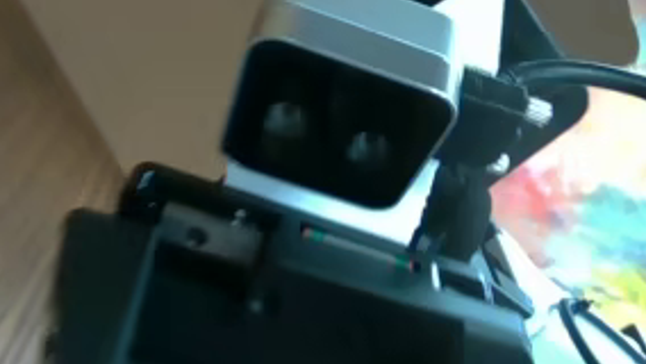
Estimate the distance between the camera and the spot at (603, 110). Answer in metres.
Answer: approximately 2.574 metres
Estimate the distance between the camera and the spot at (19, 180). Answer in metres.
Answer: approximately 0.710 metres
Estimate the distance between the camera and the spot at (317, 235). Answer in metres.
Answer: approximately 0.175 metres
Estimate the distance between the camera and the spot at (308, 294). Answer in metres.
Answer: approximately 0.166 metres
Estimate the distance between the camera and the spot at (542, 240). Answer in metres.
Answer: approximately 2.800 metres
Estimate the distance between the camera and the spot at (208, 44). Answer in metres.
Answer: approximately 0.908 metres
